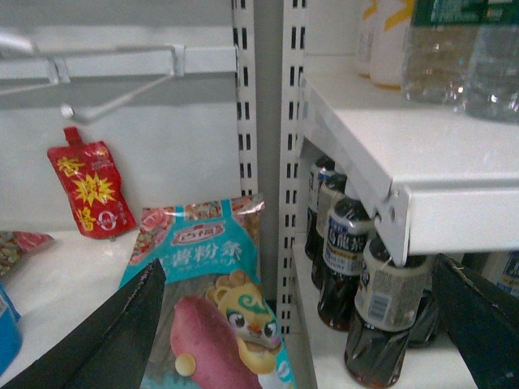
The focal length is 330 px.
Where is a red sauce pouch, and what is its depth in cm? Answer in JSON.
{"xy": [87, 172], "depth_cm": 49.4}
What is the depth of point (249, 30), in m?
0.44
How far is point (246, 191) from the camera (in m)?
0.56
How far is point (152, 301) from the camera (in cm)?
9.1
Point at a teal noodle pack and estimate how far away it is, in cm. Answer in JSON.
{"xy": [219, 339], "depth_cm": 31.3}
